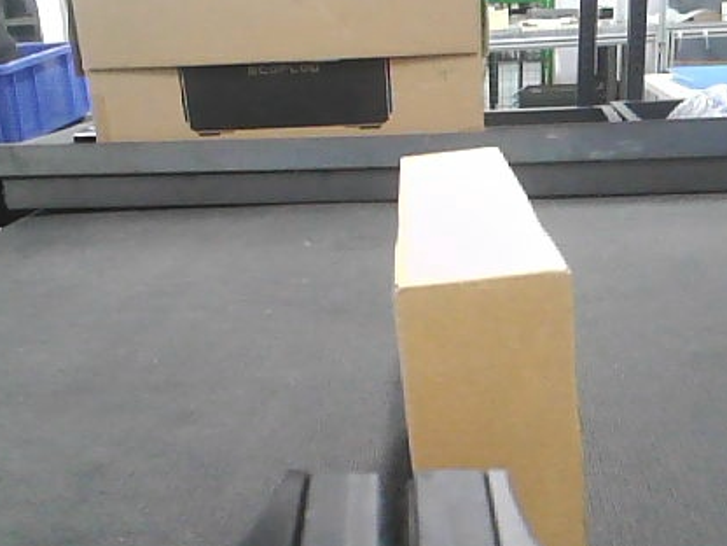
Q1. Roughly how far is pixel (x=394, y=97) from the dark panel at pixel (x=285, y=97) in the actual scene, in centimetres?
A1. 12.6 centimetres

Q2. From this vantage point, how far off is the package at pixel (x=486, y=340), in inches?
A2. 9.6 inches

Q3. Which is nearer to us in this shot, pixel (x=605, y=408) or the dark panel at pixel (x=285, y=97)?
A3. Pixel (x=605, y=408)

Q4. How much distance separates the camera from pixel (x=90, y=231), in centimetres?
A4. 94.5 centimetres

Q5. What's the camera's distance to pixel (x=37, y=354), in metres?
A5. 0.634 metres

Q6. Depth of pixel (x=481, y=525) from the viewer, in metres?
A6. 0.100 metres

